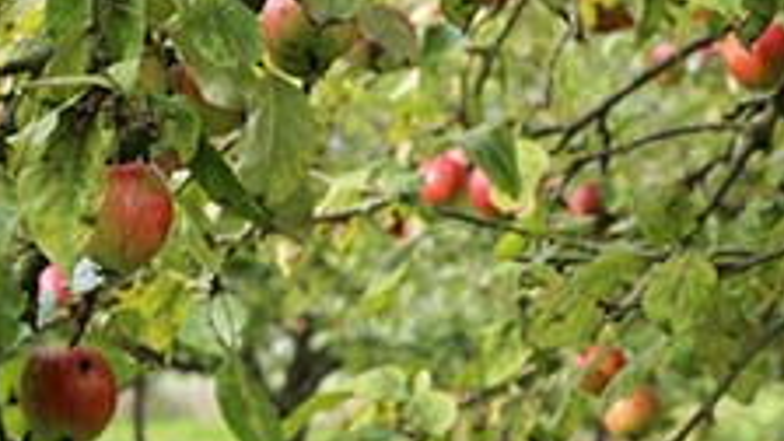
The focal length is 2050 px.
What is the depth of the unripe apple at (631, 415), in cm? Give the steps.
Endpoints: (604, 413), (660, 413)
Actual size ≈ 9.1 cm
Size in the image = 660 − 604 = 56 px
Distance = focal length × actual size / size in the image = 2050 × 9.1 / 56 = 333.1 cm
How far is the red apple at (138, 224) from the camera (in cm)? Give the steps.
Endpoints: (132, 162), (132, 271)
Actual size ≈ 6.8 cm
Size in the image = 271 − 162 = 109 px
Distance = focal length × actual size / size in the image = 2050 × 6.8 / 109 = 127.9 cm
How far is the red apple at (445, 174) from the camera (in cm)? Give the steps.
Endpoints: (446, 149), (446, 205)
Actual size ≈ 8.3 cm
Size in the image = 205 − 149 = 56 px
Distance = focal length × actual size / size in the image = 2050 × 8.3 / 56 = 303.8 cm
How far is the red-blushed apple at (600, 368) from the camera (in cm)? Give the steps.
Endpoints: (576, 364), (625, 364)
Actual size ≈ 6.6 cm
Size in the image = 625 − 576 = 49 px
Distance = focal length × actual size / size in the image = 2050 × 6.6 / 49 = 276.1 cm
